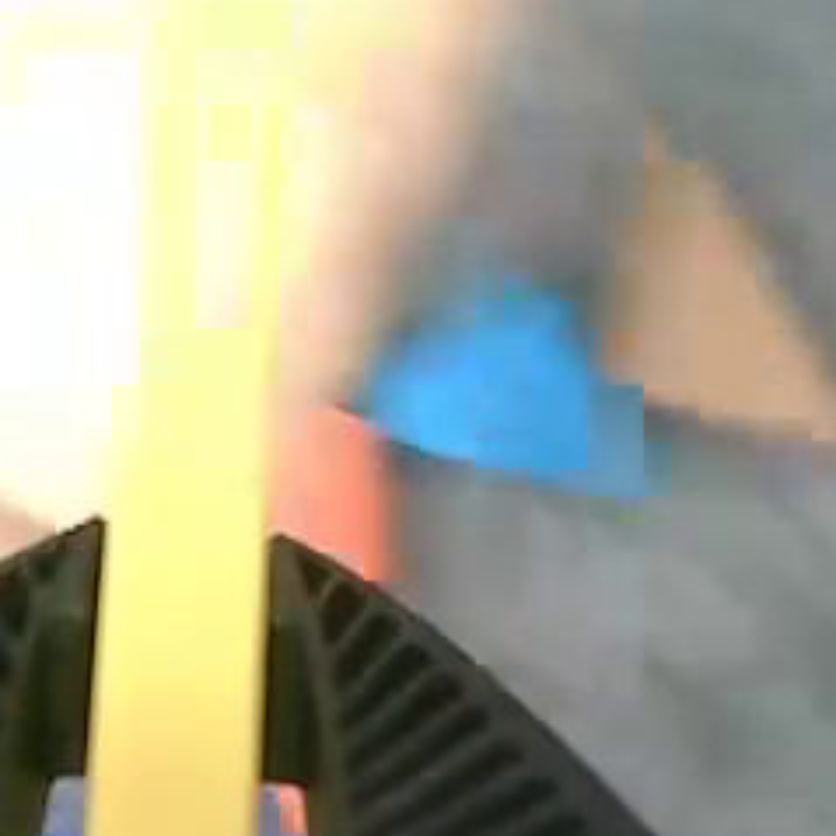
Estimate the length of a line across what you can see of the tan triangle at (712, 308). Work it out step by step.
Actual size ≈ 2.6 cm
Endpoints: (609, 369), (775, 272)
Size in the image = √((775 - 609)² + (369 - 272)²) = 192 px
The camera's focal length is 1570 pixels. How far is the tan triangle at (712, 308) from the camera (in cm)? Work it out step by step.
Distance = focal length · actual size / size in the image = 1570 · 2.6 / 192 = 21.3 cm
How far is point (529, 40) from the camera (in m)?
0.204
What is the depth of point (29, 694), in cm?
10.8
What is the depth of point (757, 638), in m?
0.220
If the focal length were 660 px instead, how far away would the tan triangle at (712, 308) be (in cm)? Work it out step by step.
Distance = focal length · actual size / size in the image = 660 · 2.6 / 192 = 8.9 cm
